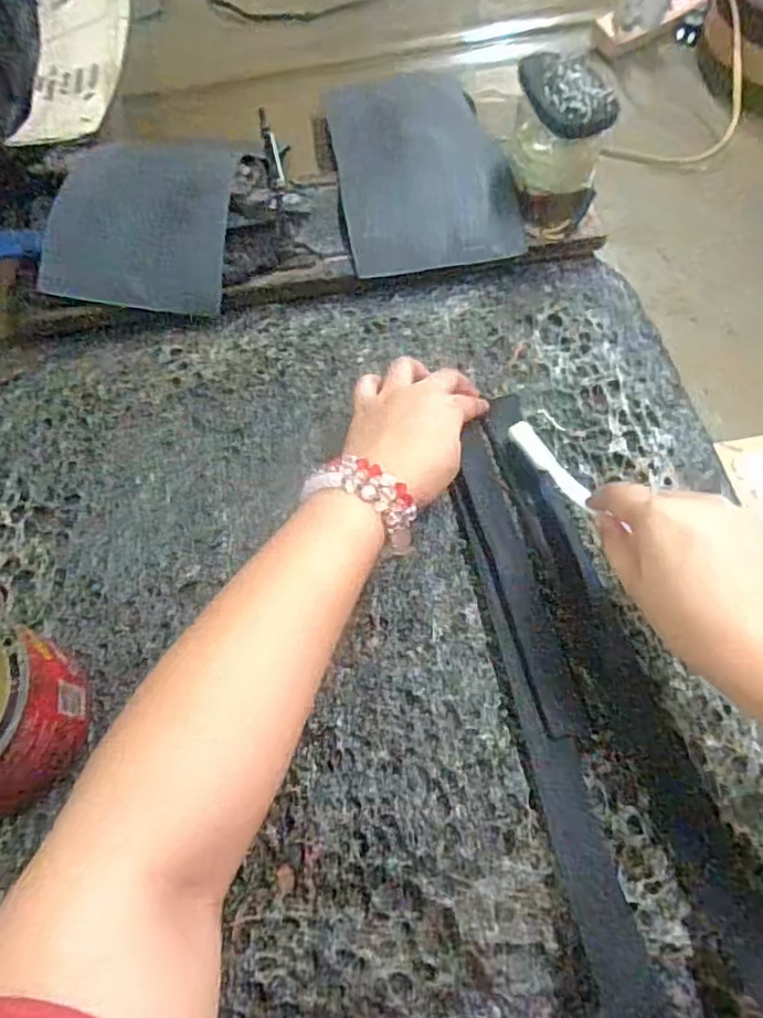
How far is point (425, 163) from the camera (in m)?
0.55
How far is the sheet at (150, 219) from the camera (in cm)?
52.4
